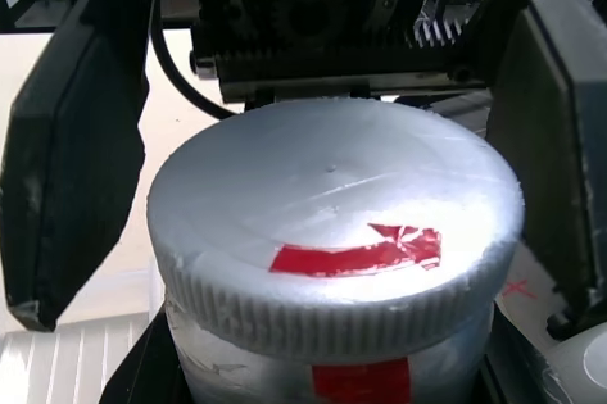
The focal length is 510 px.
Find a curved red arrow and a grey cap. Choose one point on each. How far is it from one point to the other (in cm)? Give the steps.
Curved red arrow: pixel (407, 245), depth ≈ 7.2 cm
Grey cap: pixel (327, 230), depth ≈ 7.5 cm
Offset across the image ≈ 1.1 cm
Depth offset = 7.5 − 7.2 = 0.3 cm
Total distance = √(offset across the image² + depth offset²) = √(1.1² + 0.3²) = 1.1 cm
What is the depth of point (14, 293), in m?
0.074
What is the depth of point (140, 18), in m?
0.108
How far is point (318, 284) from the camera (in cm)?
6.7
